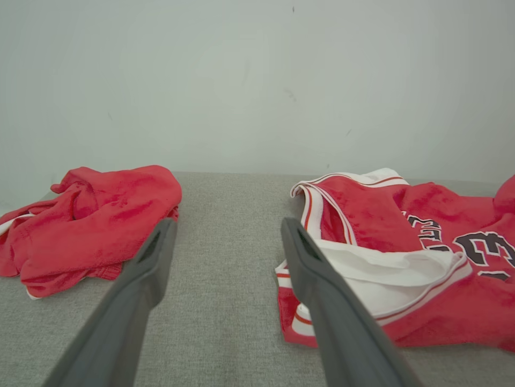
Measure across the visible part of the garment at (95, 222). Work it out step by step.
True span ≈ 16.4 cm
Edge pixels: (18, 274), (170, 172)
Span in the image = √((170 − 18)² + (274 − 172)²) = 183 px
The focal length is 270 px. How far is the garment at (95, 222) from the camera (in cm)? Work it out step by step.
Depth = focal length × true span / span in the image = 270 × 16.4 / 183 = 24.2 cm
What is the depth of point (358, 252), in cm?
21.2
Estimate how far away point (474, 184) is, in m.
0.434
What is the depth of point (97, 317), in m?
0.064
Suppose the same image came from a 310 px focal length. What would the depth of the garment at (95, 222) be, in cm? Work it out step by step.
Depth = focal length × true span / span in the image = 310 × 16.4 / 183 = 27.8 cm
